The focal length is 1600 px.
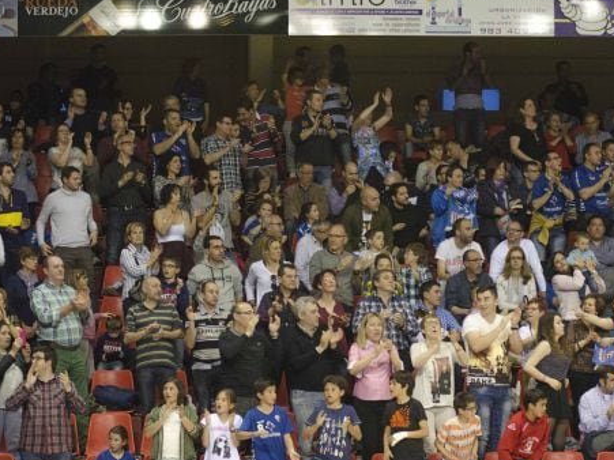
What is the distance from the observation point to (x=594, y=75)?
975 inches

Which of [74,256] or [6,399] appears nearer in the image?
[6,399]

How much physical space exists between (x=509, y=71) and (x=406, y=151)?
13.8ft

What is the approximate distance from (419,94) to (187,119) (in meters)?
5.21

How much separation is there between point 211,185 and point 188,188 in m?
0.26

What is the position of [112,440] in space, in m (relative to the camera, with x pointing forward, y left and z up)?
(13.63, 1.65, -1.79)

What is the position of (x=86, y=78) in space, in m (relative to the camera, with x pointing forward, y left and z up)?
(20.84, 2.86, 1.97)

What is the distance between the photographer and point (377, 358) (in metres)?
14.4

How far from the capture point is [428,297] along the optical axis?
15.9 meters

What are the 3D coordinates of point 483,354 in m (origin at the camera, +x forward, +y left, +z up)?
(14.61, -1.62, -1.14)

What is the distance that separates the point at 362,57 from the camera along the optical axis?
80.2ft

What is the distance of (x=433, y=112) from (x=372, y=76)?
1457 mm

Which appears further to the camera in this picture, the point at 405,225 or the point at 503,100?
the point at 503,100

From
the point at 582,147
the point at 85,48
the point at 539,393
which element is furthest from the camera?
the point at 85,48

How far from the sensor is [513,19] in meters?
18.7

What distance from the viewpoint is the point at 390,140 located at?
846 inches

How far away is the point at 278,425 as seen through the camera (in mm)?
13710

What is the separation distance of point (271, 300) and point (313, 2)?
175 inches

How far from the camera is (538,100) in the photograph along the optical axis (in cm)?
2313

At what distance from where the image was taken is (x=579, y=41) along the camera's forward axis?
2472 cm

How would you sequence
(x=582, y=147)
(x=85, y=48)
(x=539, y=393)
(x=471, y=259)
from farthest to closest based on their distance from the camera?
1. (x=85, y=48)
2. (x=582, y=147)
3. (x=471, y=259)
4. (x=539, y=393)

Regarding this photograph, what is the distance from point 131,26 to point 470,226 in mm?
4766

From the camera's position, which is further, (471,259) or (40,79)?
(40,79)
